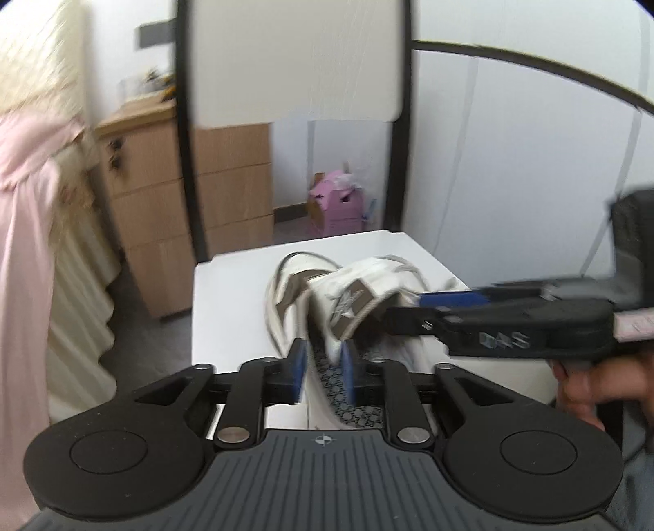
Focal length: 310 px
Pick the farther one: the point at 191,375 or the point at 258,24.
The point at 258,24.
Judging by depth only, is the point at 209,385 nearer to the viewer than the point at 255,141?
Yes.
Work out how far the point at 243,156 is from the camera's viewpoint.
Approx. 66.7 cm.
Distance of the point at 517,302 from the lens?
Approx. 14.0 cm.
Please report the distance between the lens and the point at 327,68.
Approx. 34.7 cm.
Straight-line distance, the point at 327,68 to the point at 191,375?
Approx. 40.6 cm.
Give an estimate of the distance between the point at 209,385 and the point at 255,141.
Approx. 67.6 cm.
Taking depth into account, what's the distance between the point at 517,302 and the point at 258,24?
Approx. 40.7 cm.
